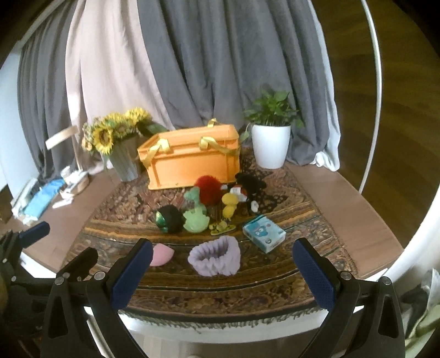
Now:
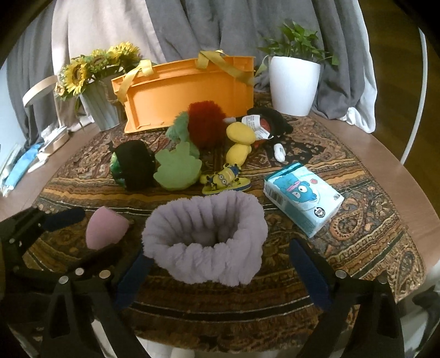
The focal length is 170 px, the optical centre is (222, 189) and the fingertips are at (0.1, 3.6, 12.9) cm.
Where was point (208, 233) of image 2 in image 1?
[215, 254]
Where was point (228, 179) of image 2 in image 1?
[224, 226]
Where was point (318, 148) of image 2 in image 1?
[283, 198]
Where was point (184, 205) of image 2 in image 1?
[206, 245]
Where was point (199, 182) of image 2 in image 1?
[208, 228]
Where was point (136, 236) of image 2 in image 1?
[177, 257]
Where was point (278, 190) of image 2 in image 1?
[248, 231]
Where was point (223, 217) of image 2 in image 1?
[222, 247]
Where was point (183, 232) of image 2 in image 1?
[205, 255]
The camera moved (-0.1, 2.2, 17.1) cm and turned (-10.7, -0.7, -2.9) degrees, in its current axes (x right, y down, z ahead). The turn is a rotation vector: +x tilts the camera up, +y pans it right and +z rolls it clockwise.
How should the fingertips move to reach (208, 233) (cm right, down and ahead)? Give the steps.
In image 1: (215, 254)
Lens distortion: too large to triangulate
Depth by eye ≈ 11.7 cm
Right of the camera = (x - centre x) × depth / focal length = (208 - 222) × 11.7 / 170 = -1.0 cm
Down from the camera = (y - centre y) × depth / focal length = (233 - 189) × 11.7 / 170 = 3.0 cm
From the fingertips = (right, down, depth) - fingertips = (-1.0, 3.0, 11.7) - (0.1, 3.6, 12.9) = (-1.1, -0.6, -1.2) cm
Between the fingers? yes
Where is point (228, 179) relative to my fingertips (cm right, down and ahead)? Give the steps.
In image 1: (224, 226)
Lens distortion: too large to triangulate
Depth by eye ≈ 17.6 cm
Right of the camera = (x - centre x) × depth / focal length = (228 - 222) × 17.6 / 170 = 0.6 cm
Down from the camera = (y - centre y) × depth / focal length = (179 - 189) × 17.6 / 170 = -1.0 cm
From the fingertips = (right, down, depth) - fingertips = (0.6, -1.0, 17.6) - (0.1, 3.6, 12.9) = (0.5, -4.6, 4.7) cm
Between the fingers? no
